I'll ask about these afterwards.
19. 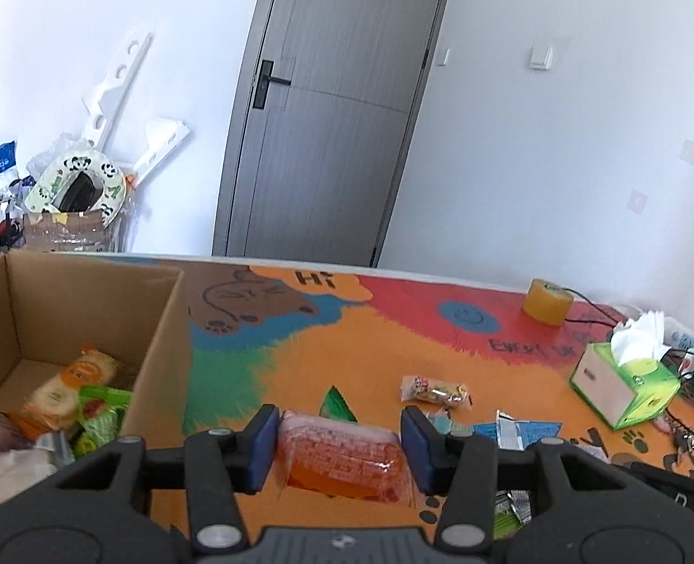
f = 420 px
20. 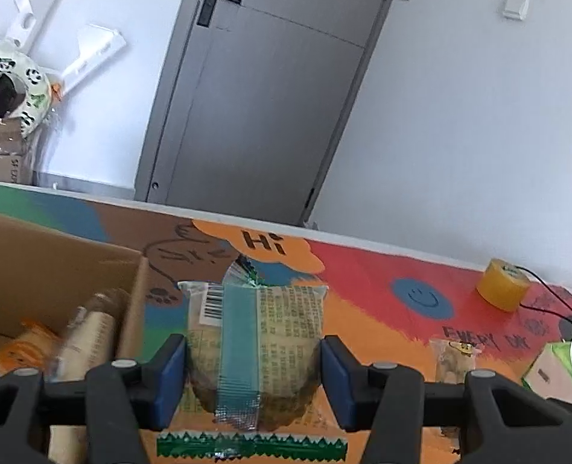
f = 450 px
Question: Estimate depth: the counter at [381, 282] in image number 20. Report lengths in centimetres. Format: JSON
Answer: {"answer_cm": 53.9}

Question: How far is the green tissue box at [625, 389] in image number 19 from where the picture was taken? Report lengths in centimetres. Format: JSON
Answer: {"answer_cm": 35.4}

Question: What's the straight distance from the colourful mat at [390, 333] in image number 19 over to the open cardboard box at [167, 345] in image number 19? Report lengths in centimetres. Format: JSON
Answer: {"answer_cm": 29.0}

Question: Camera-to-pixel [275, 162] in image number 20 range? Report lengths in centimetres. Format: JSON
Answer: {"answer_cm": 199.3}

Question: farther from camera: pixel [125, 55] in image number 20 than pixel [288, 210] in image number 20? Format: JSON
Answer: {"answer": false}

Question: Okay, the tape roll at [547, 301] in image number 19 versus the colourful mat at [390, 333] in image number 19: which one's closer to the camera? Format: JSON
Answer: {"answer": "colourful mat"}

